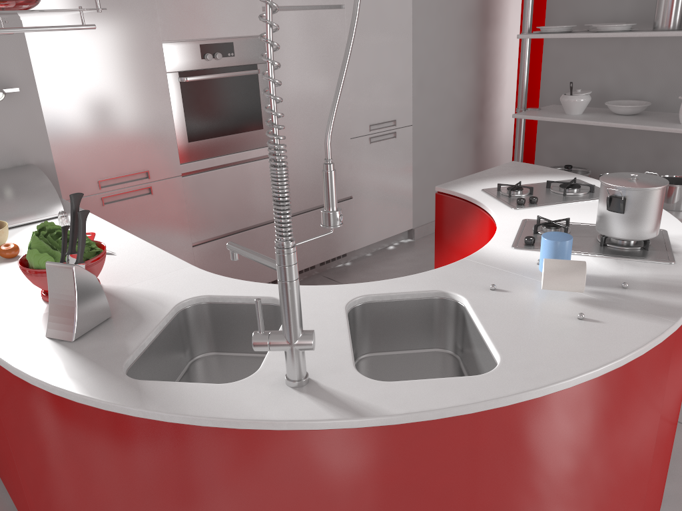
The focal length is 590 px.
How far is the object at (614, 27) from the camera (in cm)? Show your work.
Opposite edges: (588, 27), (635, 25)
Real size ≈ 27.9 cm
Apparent size = √((635 - 588)² + (27 - 25)²) = 47 px
Distance = focal length · real size / apparent size = 590 · 27.9 / 47 = 350.2 cm
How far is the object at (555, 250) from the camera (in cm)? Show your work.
Opposite edges: (542, 234), (542, 271)
Real size ≈ 10.2 cm
Apparent size = 271 - 234 = 37 px
Distance = focal length · real size / apparent size = 590 · 10.2 / 37 = 162.6 cm
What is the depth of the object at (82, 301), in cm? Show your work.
Opposite edges: (73, 264), (73, 341)
Real size ≈ 19.0 cm
Apparent size = 341 - 264 = 77 px
Distance = focal length · real size / apparent size = 590 · 19.0 / 77 = 145.6 cm
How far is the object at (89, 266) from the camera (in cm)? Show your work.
Opposite edges: (19, 268), (106, 251)
Real size ≈ 25.1 cm
Apparent size = √((106 - 19)² + (268 - 251)²) = 89 px
Distance = focal length · real size / apparent size = 590 · 25.1 / 89 = 166.4 cm
